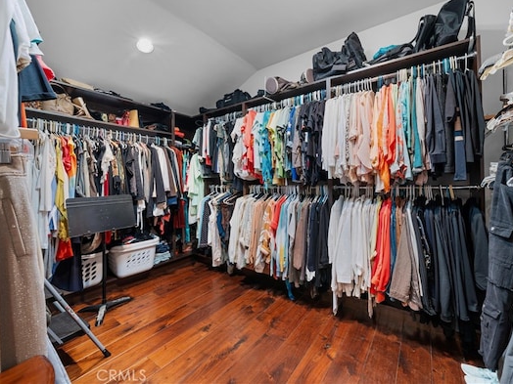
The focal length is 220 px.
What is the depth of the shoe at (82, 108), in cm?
221.5
